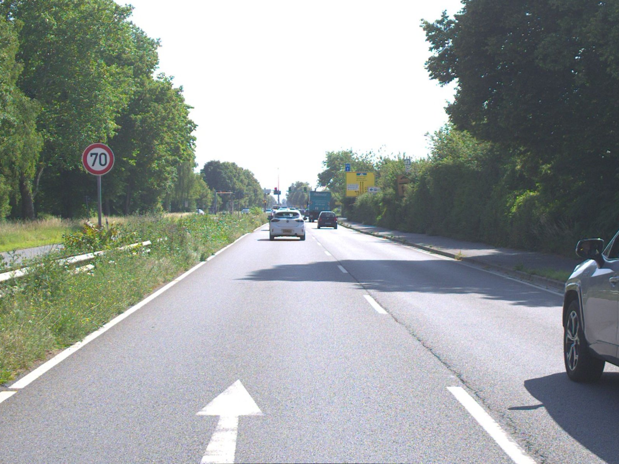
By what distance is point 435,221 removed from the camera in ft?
256

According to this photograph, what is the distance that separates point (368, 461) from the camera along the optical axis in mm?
8090

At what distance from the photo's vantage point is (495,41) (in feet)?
127

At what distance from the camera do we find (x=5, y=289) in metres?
14.9

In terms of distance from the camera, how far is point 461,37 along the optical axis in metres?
39.1

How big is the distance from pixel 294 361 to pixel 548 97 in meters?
27.3

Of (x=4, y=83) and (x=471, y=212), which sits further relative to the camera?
(x=471, y=212)

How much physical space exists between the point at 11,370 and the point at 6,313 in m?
3.03

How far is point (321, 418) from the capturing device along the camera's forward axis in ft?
31.8

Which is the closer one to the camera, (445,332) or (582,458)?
(582,458)

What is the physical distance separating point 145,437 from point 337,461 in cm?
162

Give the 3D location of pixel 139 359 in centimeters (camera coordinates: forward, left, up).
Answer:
(1365, 175, -130)

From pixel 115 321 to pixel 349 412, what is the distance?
6.98 metres

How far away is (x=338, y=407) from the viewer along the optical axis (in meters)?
10.3

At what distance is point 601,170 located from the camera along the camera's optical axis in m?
39.2

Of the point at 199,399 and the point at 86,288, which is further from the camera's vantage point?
the point at 86,288

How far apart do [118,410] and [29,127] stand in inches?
2387

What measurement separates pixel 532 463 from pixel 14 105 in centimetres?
5625

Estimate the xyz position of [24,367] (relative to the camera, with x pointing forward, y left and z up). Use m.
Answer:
(11.83, 2.55, -1.20)

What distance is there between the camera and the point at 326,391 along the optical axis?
36.6 feet

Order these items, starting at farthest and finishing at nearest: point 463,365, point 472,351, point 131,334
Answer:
point 131,334 → point 472,351 → point 463,365

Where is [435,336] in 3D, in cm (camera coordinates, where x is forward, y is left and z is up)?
(1602, -152, -125)

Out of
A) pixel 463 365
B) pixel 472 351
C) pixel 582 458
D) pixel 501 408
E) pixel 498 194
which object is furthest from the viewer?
pixel 498 194
